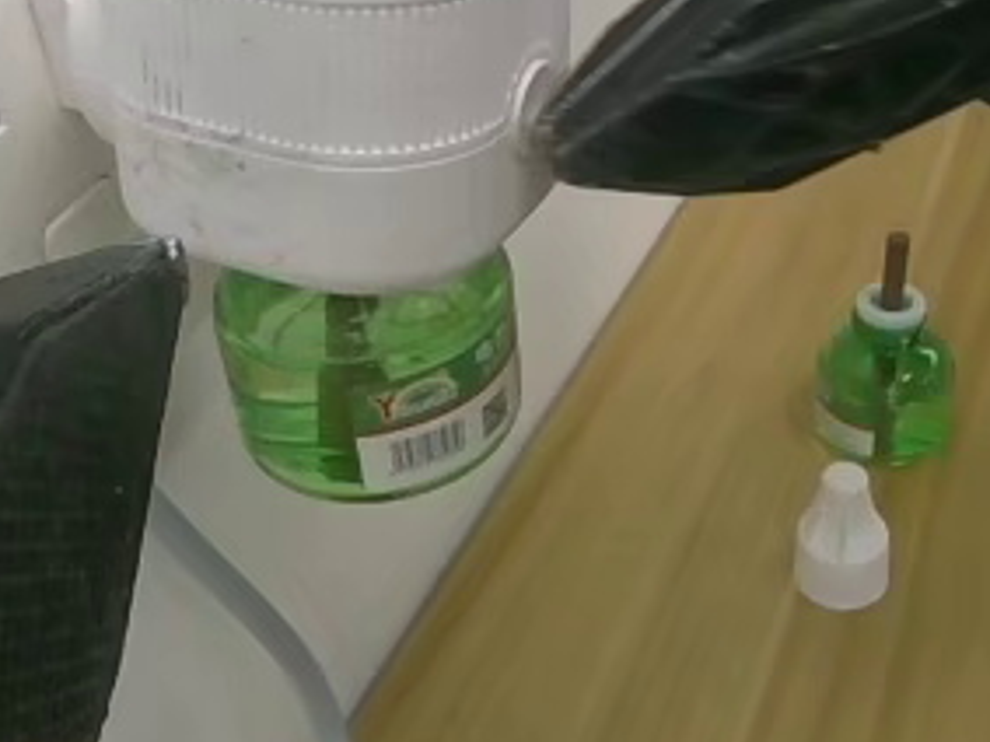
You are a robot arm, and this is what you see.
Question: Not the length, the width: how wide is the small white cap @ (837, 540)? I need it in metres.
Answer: Roughly 0.024 m

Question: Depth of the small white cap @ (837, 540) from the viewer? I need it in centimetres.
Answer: Roughly 37.2 cm

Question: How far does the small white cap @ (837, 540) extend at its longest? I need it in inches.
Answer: Roughly 1.6 in

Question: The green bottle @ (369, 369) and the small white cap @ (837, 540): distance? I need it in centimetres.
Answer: Roughly 22.5 cm

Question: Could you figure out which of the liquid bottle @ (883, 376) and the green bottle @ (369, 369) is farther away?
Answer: The liquid bottle

